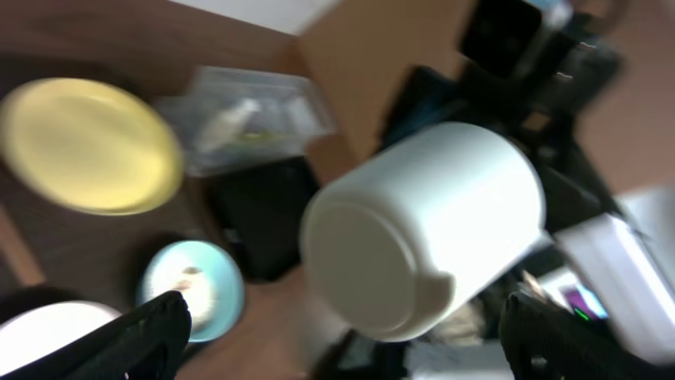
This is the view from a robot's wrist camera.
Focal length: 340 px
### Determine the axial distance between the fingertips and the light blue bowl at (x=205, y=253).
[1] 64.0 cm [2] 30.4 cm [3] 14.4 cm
[2]

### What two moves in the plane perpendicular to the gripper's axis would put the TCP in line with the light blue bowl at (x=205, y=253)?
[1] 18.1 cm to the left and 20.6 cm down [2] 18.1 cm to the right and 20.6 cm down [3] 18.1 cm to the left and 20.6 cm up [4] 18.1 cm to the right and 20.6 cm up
[1]

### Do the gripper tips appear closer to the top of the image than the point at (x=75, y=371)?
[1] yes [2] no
[1]

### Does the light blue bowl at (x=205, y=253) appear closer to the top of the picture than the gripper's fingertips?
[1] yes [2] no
[1]

